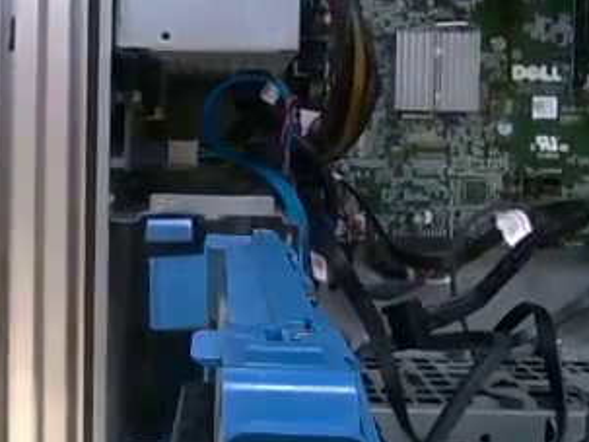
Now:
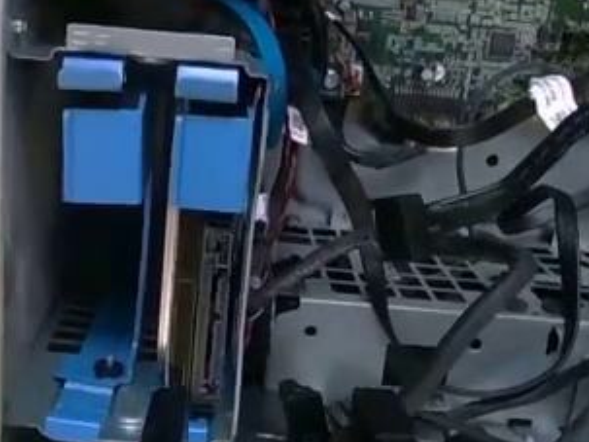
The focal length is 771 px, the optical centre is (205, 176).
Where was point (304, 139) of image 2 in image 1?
[324, 276]
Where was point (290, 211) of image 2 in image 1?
hidden
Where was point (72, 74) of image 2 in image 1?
[155, 231]
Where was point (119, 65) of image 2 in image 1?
[189, 222]
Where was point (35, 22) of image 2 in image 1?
[122, 194]
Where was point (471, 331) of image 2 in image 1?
[479, 427]
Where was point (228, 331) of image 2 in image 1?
hidden
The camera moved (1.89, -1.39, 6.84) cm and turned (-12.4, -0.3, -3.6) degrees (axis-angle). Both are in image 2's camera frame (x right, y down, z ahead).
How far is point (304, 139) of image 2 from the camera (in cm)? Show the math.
In image 1: (324, 276)
Lens distortion: small
With the camera's turn undone = (324, 276) rotated by (12.4, 0.3, 3.6) degrees = (326, 116)
Shift in y = 116 - 139 = -23 px
Pixels from centre = 116 - 176 = -60 px
Depth = (focal length × move down - pixels from centre × move ahead) / shift = (771 × (-1.39) - (-60) × 6.84) / (-23) = (-1071.69 - (-410.4)) / (-23) = -661.29 / (-23) = 28.8 cm
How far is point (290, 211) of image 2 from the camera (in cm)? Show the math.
In image 1: hidden, so can't triangulate
Depth by eye ≈ 36.7 cm
